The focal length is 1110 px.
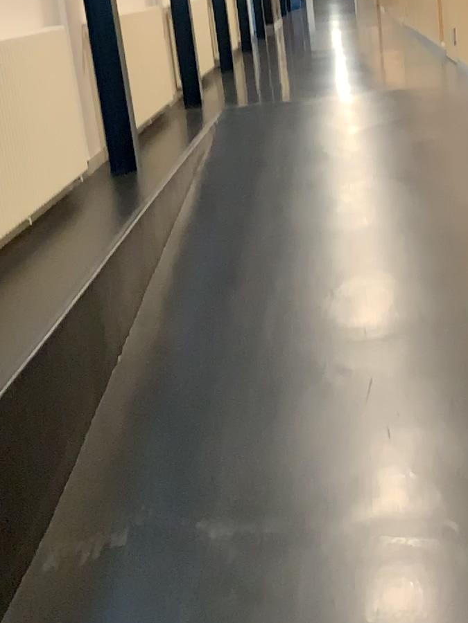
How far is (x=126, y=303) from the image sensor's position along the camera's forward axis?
4415mm

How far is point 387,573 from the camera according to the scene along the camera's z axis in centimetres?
273

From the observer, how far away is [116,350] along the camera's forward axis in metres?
4.13

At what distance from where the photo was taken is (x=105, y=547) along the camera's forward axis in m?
3.05

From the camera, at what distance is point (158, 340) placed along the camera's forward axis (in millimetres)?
4378

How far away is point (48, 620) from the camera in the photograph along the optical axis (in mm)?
2740

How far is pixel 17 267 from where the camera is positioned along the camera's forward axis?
4211mm

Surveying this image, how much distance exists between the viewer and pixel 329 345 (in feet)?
13.5

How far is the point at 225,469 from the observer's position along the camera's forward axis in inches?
133
